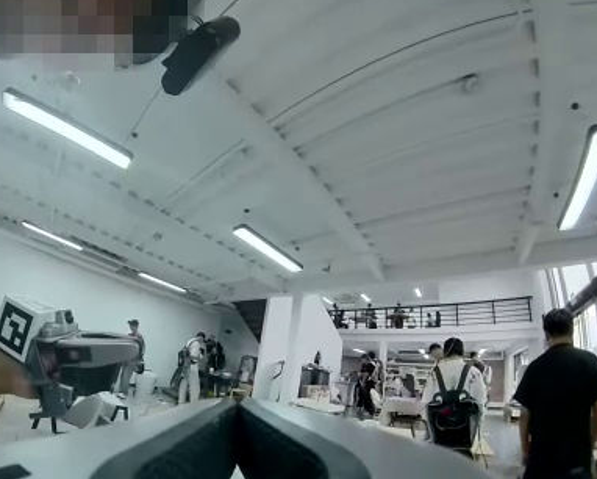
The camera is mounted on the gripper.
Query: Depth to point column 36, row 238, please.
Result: 274cm
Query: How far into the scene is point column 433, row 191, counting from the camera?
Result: 210cm
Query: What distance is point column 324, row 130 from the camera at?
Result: 171cm
